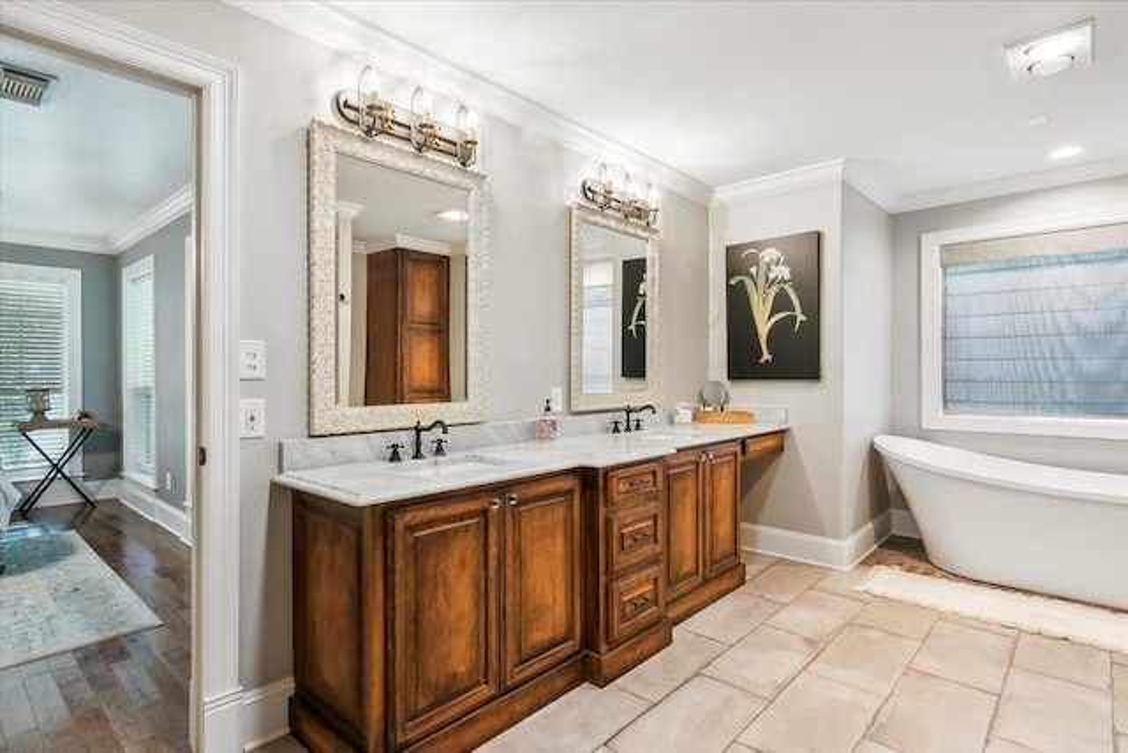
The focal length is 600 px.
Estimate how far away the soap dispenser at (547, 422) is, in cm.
299.3
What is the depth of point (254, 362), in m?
2.002
